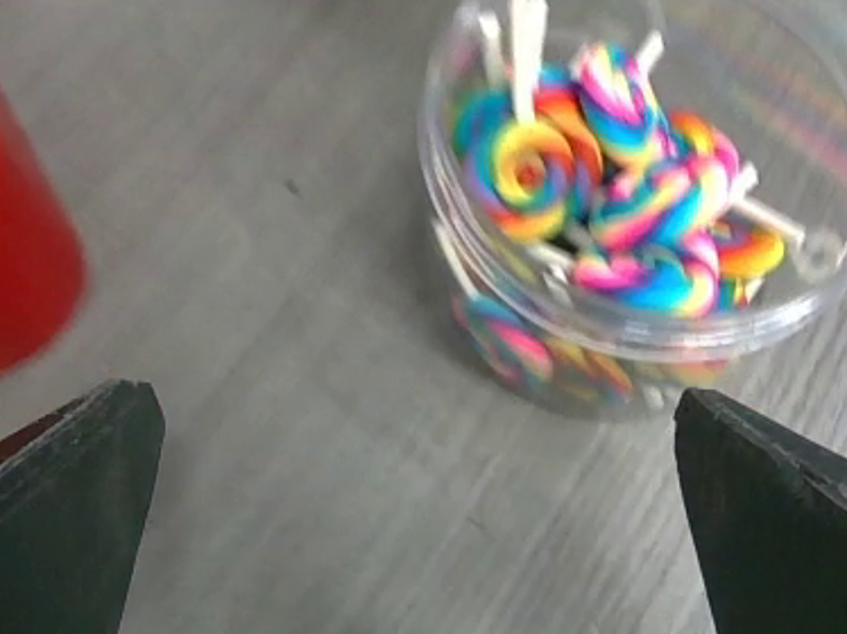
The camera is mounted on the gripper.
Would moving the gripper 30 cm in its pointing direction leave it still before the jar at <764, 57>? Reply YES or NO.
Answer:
NO
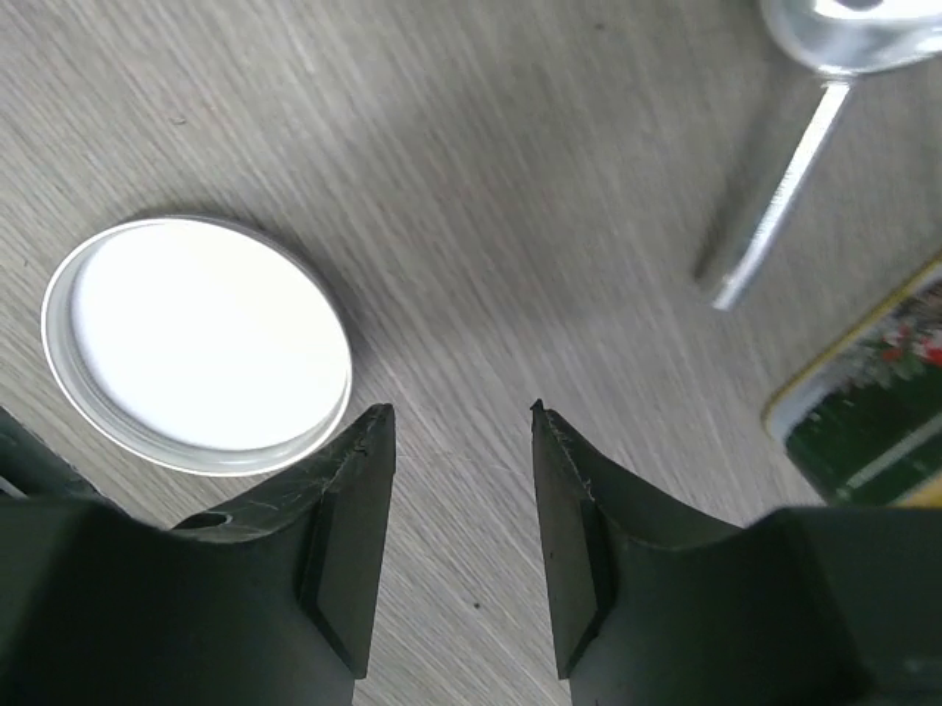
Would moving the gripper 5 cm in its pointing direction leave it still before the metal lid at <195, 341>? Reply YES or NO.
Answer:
NO
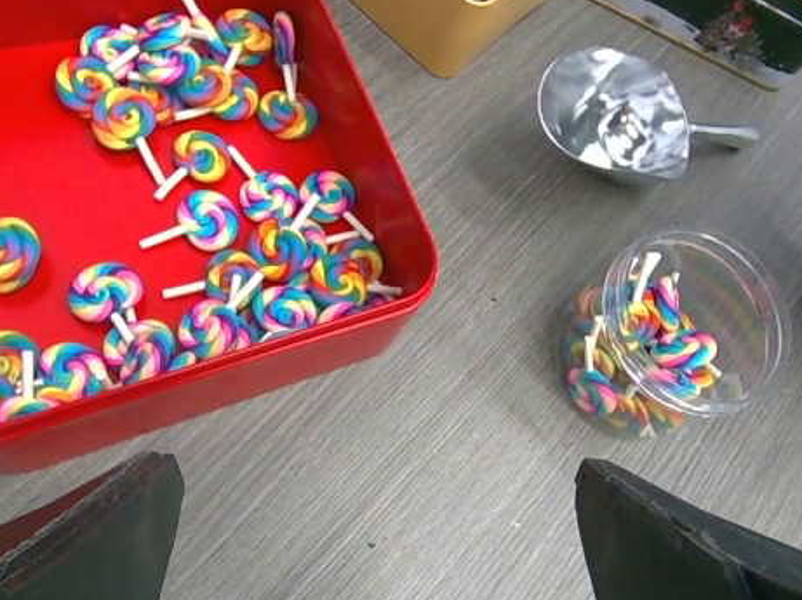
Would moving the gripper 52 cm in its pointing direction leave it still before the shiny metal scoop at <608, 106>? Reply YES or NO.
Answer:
NO
